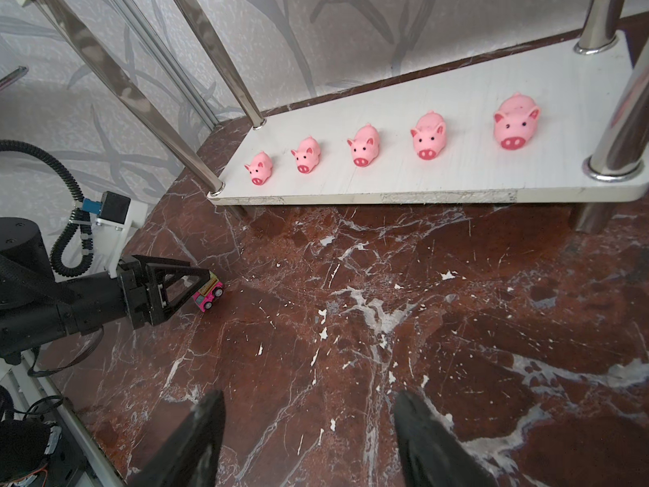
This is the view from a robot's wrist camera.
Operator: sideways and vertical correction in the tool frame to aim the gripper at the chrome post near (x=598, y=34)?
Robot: Right 11.1 in and up 5.4 in.
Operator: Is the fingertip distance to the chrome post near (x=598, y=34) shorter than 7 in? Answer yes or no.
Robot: No.
